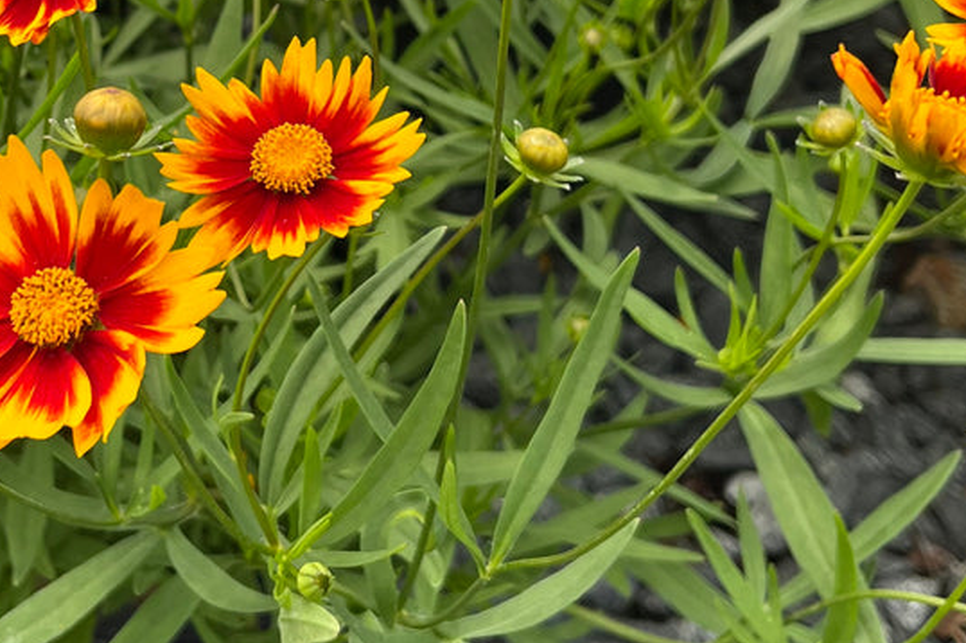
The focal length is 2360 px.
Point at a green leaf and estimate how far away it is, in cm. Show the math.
Position in the image: (566, 413)
Endpoints: (492, 566), (638, 246)
Size in pixels = √((638 - 492)² + (566 - 246)²) = 352 px
Real size ≈ 7.8 cm
Distance = focal length · real size / size in pixels = 2360 · 7.8 / 352 = 52.3 cm
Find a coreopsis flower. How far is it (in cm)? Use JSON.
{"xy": [40, 308], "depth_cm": 44.0}
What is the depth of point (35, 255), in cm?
44.8
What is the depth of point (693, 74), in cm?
62.5
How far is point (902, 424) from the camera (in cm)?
79.2
